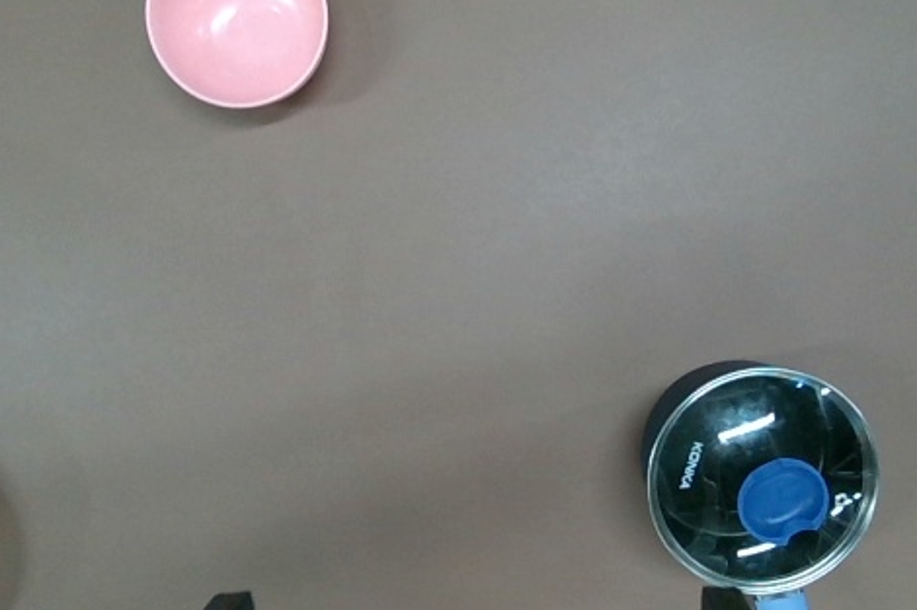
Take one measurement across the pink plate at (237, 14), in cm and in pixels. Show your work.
True size: about 13.4 cm
Edges: (147, 15), (326, 15)
Apparent size = 326 - 147 = 179 px
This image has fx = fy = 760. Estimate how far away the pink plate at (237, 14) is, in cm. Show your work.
Depth = focal length * true size / apparent size = 760 * 13.4 / 179 = 56.9 cm
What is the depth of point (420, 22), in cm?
60.6
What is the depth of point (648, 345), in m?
0.628
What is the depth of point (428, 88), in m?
0.611
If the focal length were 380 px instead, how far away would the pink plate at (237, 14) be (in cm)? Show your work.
Depth = focal length * true size / apparent size = 380 * 13.4 / 179 = 28.4 cm
